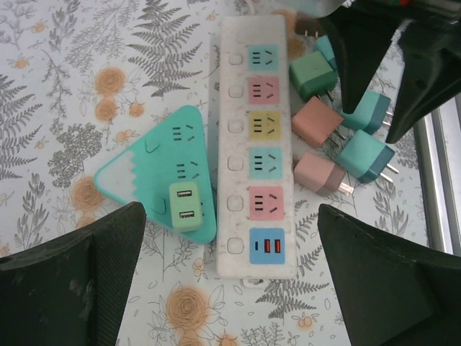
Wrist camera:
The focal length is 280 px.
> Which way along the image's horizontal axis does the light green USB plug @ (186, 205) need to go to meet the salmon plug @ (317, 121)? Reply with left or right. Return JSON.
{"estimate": "right"}
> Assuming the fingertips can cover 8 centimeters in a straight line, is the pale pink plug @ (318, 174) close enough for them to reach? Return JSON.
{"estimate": false}
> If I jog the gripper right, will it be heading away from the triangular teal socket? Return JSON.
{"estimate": true}
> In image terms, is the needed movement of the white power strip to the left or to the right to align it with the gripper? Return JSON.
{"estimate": "left"}
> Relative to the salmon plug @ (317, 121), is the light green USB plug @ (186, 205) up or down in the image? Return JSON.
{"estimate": "down"}
